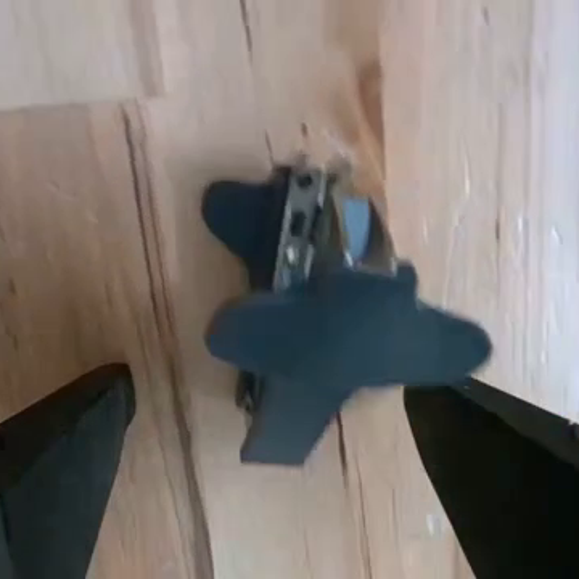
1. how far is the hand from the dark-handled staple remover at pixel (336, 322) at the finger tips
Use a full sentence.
The gap between the jaw tips and the dark-handled staple remover at pixel (336, 322) is about 1.8 inches.
